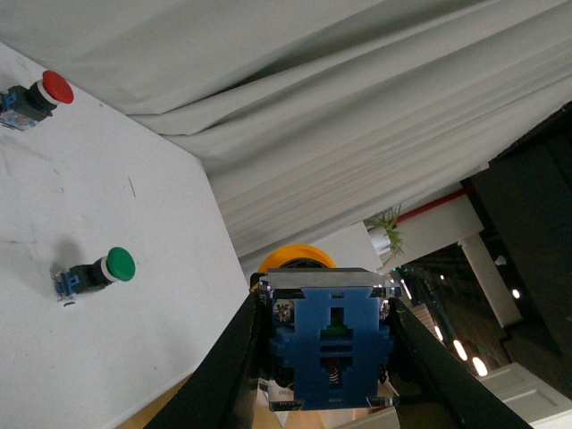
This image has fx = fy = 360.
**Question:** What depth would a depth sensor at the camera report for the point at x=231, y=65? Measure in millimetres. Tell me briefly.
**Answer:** About 620 millimetres.

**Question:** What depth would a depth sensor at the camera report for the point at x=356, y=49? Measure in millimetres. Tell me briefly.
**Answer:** About 674 millimetres.

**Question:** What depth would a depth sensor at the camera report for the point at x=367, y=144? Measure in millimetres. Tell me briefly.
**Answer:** About 1146 millimetres.

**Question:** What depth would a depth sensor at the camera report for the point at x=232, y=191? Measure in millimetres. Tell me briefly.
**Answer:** About 1039 millimetres.

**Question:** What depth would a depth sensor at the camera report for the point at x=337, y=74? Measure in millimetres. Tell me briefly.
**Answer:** About 751 millimetres.

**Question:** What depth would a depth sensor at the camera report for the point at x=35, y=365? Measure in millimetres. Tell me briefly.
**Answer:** About 314 millimetres.

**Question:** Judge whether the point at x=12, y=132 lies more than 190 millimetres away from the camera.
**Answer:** yes

